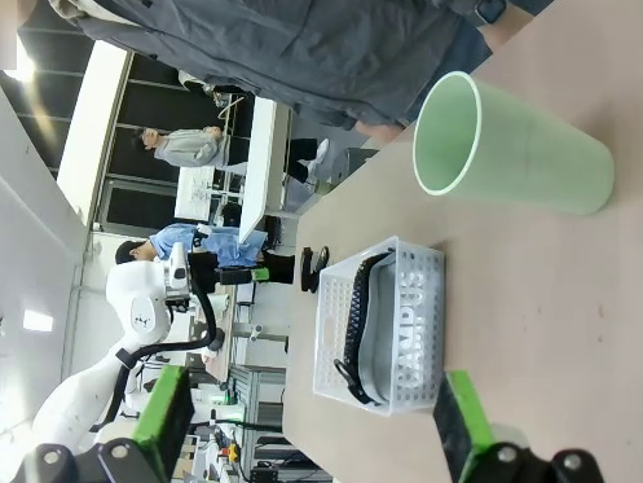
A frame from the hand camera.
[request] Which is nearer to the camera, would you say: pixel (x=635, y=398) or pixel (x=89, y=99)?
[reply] Pixel (x=635, y=398) sits closer.
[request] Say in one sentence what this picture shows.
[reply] A robot gripper's view, turned sideways, of a table holding a light green cup and a white plastic basket, with people and a white robot arm in the background.
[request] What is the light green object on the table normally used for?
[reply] Holding drinks.
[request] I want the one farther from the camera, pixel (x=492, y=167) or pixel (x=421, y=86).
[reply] My answer is pixel (x=421, y=86).
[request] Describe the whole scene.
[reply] The photo is turned sideways and shows a beige tabletop with a green cup, a white perforated basket with dark and grey items in it, and a small black object near the table's edge. Black and green gripper fingers reach in from the edge of the view. Behind the table are a white robot arm, several people and other tables in an indoor workspace.
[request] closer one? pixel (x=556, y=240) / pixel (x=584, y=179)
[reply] Pixel (x=584, y=179), it seems.
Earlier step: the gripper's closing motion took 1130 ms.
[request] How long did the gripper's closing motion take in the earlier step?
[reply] 1130 ms
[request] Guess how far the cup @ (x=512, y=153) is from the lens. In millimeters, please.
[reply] I'd estimate 287 millimetres.
